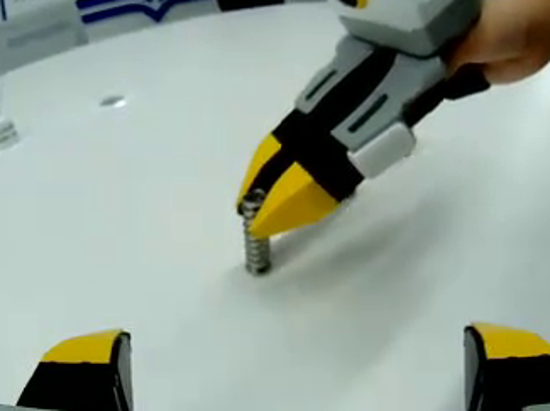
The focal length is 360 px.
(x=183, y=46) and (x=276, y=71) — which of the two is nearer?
(x=276, y=71)

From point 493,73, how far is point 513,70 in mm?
15

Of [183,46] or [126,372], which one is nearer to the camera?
[126,372]

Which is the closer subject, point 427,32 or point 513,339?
point 513,339

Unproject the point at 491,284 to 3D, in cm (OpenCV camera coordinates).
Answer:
(14.5, 5.8, 20.7)

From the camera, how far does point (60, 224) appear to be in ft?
0.885

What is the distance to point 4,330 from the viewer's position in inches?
7.19

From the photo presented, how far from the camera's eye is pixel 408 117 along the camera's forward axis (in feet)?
0.528

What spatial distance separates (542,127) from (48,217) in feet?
1.963

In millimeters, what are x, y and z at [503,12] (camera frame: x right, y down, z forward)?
(123, -101, 144)

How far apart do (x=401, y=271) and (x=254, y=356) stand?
0.362ft

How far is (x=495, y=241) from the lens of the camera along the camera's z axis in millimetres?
240

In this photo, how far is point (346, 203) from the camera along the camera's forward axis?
0.934 ft

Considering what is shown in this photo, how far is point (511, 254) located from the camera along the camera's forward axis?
226mm

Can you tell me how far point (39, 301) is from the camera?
206mm

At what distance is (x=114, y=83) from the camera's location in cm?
54.9

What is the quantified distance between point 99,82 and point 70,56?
34.6 centimetres

